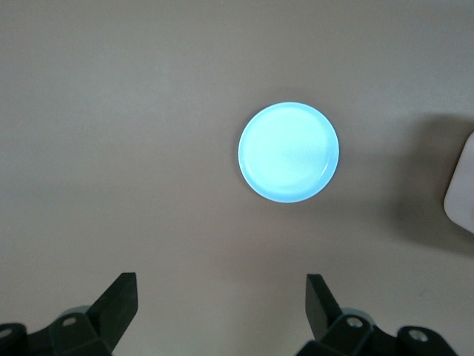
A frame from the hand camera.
The real-world width of the blue plate is close to 7 inches.
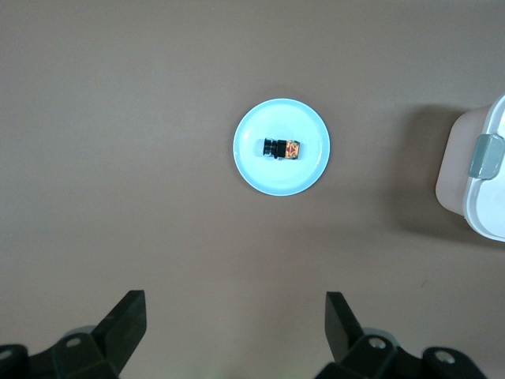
The real-world width of the light-blue plate is close to 7 inches.
